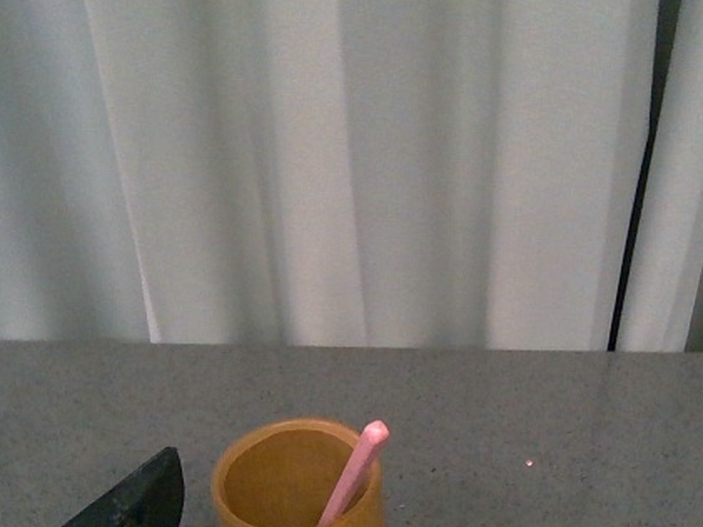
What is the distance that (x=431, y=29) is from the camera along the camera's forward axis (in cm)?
52.9

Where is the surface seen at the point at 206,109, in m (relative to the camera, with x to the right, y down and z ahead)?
(-0.120, -0.127, 0.571)

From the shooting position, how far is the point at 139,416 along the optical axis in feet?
1.856

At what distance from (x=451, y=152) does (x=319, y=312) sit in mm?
194

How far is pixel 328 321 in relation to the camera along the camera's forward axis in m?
0.644

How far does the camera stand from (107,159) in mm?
608

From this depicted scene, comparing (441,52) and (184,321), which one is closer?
(441,52)

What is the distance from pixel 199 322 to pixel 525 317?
317 mm

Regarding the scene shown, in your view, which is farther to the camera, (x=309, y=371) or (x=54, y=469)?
(x=309, y=371)

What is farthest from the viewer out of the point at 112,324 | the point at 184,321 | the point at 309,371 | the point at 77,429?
the point at 112,324

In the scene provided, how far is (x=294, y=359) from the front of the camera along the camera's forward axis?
0.633 m

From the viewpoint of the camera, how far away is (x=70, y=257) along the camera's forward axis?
678 millimetres

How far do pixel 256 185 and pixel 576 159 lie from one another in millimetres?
283

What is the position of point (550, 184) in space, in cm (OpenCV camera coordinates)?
(16.7, -6.6, 55.7)

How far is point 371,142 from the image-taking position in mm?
557

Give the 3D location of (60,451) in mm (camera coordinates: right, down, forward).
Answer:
(-230, 150, 529)

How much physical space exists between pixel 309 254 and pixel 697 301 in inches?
14.87

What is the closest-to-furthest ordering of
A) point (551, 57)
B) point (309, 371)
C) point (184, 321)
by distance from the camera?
point (551, 57) < point (309, 371) < point (184, 321)

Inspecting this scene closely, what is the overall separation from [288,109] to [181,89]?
87 millimetres

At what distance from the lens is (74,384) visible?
61.3cm

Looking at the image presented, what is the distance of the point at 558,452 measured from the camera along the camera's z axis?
495 mm

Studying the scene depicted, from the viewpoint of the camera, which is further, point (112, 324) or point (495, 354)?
point (112, 324)

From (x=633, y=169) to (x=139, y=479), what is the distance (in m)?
0.549
